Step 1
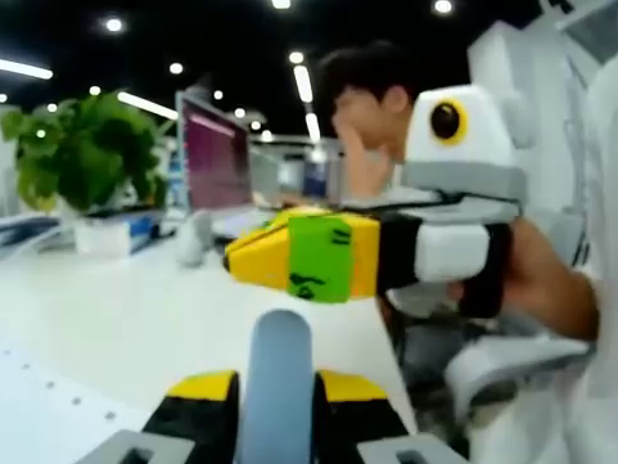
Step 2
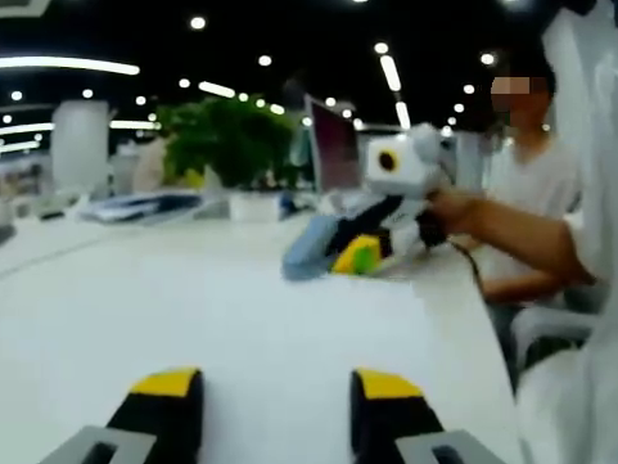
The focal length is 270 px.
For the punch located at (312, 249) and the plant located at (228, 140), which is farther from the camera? the plant
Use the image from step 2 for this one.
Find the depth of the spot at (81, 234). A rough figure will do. 0.38 metres
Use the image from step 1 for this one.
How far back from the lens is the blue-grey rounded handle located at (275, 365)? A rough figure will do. 0.08 metres
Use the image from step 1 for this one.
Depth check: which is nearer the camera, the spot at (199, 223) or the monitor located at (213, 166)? the spot at (199, 223)
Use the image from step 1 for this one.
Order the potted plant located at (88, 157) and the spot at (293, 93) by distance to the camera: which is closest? the potted plant located at (88, 157)
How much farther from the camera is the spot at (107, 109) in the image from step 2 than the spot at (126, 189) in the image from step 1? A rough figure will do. 3.66 metres
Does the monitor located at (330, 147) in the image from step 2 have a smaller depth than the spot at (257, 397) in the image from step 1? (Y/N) N
